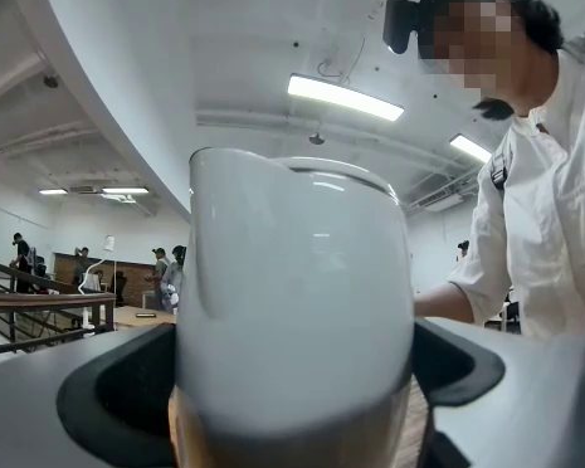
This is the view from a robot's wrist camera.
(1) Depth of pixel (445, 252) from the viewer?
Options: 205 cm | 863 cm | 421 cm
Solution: 421 cm
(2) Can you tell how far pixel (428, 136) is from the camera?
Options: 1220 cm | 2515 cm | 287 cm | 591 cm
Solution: 287 cm
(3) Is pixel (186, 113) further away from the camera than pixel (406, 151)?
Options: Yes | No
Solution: No
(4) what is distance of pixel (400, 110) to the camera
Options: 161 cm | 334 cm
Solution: 161 cm
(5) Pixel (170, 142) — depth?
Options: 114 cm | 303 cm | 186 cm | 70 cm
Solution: 186 cm
